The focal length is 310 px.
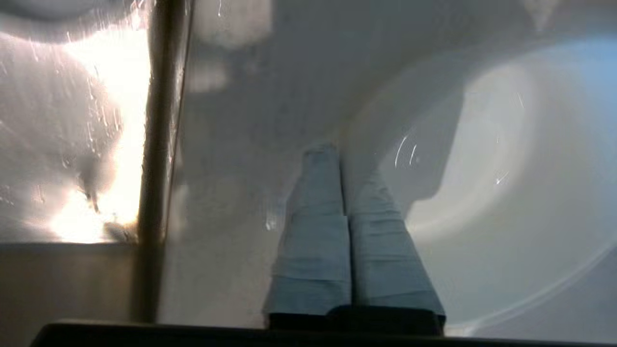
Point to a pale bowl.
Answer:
(505, 182)

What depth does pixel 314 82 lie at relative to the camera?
13.8cm

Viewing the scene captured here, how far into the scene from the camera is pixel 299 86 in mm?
138

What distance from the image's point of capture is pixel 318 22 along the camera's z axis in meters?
0.127

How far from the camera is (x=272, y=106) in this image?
143 millimetres

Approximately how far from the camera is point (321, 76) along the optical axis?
137 mm

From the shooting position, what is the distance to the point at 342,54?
0.133m

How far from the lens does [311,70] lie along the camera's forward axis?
13.4 centimetres

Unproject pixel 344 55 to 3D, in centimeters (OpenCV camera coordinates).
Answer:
(1.5, -5.2, 13.4)

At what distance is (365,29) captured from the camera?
131mm
